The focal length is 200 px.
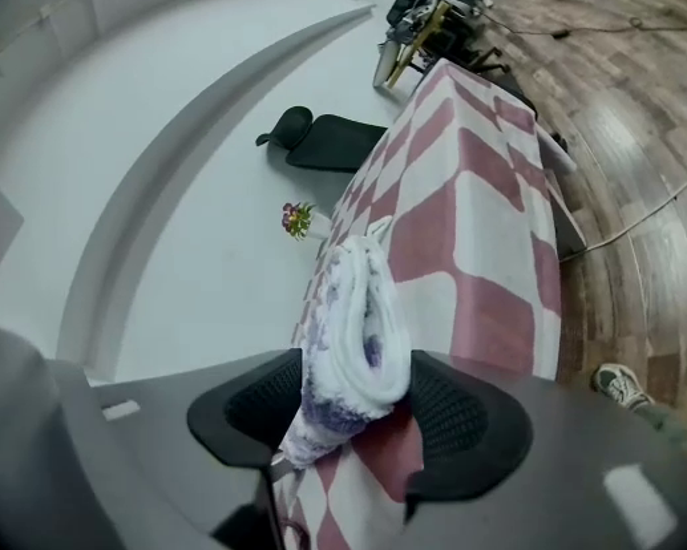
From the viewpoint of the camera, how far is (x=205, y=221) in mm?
647

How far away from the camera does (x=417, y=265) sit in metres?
0.14

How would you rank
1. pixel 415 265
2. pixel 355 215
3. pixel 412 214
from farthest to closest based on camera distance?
1. pixel 355 215
2. pixel 412 214
3. pixel 415 265

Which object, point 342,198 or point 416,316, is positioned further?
point 342,198

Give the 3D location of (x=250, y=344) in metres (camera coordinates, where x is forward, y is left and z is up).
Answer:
(0.632, 0.311, -0.237)

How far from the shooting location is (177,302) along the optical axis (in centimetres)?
57.6

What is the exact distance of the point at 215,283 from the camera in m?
0.63

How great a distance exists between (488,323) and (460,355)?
2.4 centimetres

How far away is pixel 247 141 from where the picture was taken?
2.451 ft

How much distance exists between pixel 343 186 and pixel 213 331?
77.8 centimetres

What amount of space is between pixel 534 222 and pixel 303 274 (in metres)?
0.68

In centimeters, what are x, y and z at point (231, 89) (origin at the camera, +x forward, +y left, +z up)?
(70.1, 58.6, 92.7)

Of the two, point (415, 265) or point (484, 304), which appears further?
point (415, 265)

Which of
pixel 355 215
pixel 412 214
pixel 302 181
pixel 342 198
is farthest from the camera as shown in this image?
pixel 302 181

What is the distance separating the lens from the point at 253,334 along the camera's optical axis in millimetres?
642

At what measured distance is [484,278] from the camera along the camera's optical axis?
96 mm

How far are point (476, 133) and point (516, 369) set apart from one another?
0.645 feet

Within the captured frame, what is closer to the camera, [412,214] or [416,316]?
[416,316]

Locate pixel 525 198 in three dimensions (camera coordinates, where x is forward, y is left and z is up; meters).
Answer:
(0.140, -0.172, 0.068)

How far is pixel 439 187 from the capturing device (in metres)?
0.14

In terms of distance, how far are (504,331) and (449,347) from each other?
0.04 meters

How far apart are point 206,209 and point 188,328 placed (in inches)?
17.11

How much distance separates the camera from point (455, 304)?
9.6cm
